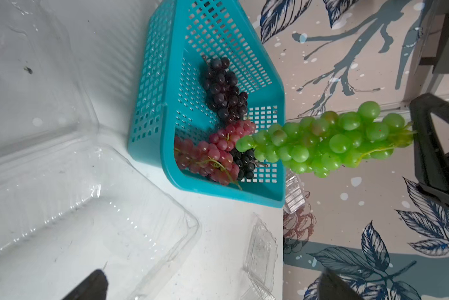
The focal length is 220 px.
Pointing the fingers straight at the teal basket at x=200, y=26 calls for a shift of 0.6 in left and 4.1 in up.
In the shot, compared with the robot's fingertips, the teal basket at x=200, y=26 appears higher.
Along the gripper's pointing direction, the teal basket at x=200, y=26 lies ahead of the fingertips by 12.3 in.
